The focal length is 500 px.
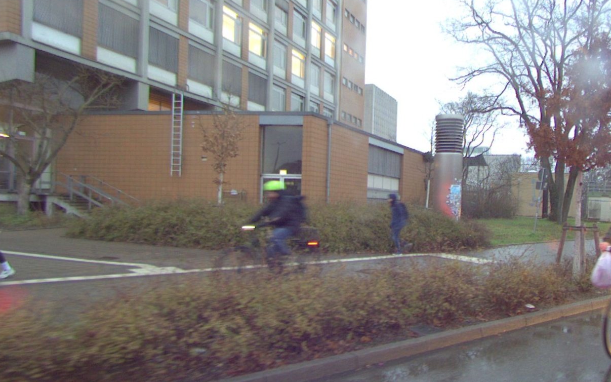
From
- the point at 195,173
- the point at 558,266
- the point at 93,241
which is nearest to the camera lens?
the point at 558,266

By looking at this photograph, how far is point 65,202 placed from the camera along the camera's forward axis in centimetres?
2290

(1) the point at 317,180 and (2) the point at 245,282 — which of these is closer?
(2) the point at 245,282

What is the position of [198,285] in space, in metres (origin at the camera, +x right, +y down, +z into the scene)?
(-1.16, 1.00, 5.58)

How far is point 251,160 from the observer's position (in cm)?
2279

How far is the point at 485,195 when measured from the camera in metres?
41.4

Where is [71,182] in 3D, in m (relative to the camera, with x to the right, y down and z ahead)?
(-11.63, -0.40, 26.29)

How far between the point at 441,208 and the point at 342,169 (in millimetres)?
8904

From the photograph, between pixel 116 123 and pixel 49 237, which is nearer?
pixel 49 237

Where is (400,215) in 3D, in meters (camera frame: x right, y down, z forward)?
(2.59, 0.64, 13.46)

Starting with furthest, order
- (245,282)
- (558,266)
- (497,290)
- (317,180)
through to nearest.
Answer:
(317,180), (558,266), (497,290), (245,282)

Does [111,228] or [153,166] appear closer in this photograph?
[111,228]

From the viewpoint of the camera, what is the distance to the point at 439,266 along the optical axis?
26.0 ft

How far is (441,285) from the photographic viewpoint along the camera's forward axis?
6.36m

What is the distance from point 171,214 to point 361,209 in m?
5.67

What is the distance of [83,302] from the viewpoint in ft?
22.4

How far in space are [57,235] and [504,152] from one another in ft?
121

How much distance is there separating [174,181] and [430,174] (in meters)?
11.8

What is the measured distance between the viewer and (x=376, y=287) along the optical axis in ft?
22.8

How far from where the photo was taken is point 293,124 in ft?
73.7

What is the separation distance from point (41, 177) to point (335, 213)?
19.2 metres

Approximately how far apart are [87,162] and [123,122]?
2.77 m

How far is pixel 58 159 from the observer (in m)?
26.7
